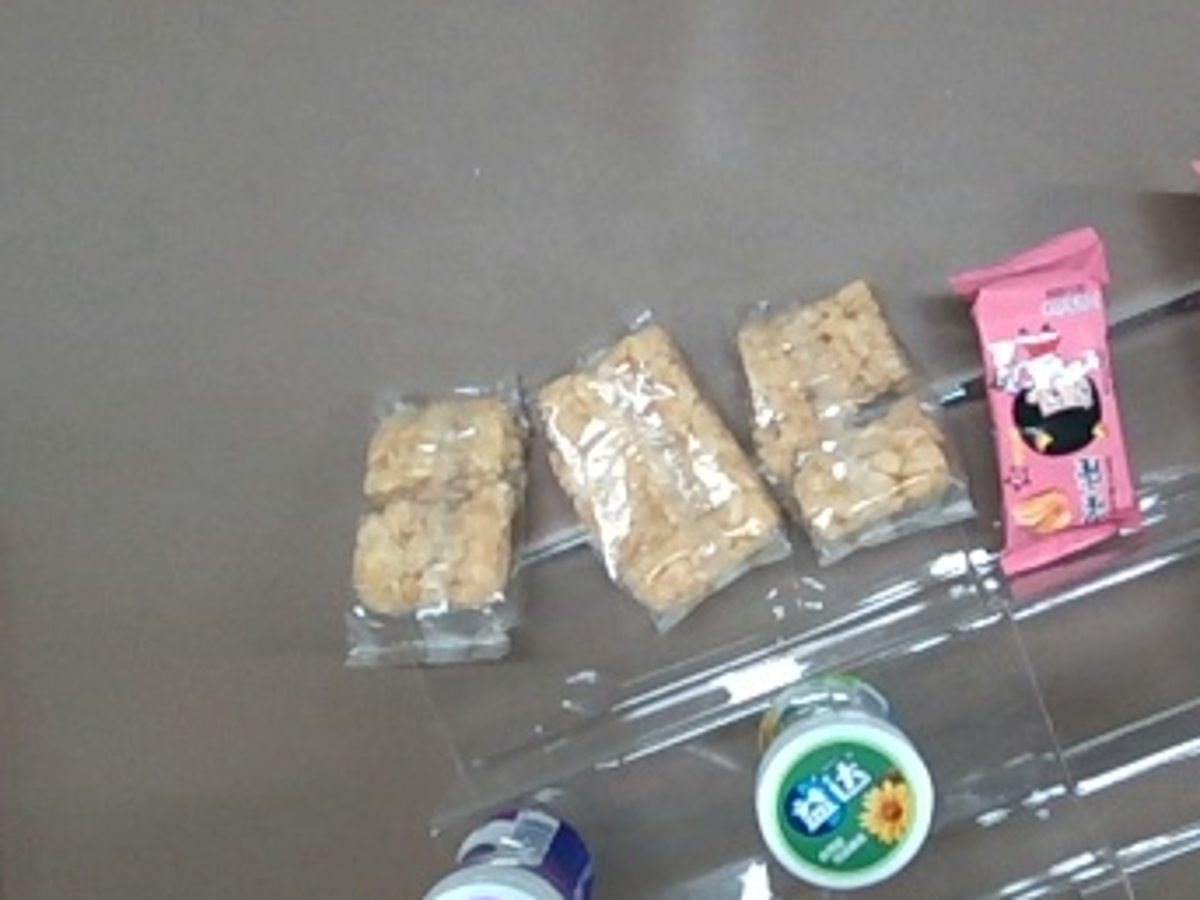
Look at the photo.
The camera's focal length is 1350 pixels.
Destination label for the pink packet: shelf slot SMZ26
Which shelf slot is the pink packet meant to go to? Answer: The pink packet should go to shelf slot SMZ26.
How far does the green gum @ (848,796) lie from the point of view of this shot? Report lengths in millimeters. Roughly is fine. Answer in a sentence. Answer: I'd say 423 mm.
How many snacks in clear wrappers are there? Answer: Three snacks
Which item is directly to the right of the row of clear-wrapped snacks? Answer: A pink packet
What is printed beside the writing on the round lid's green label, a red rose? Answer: No, the flower on the green label is yellow, not a red rose.
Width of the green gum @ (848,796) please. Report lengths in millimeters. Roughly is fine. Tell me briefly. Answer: Looks like 56 mm.
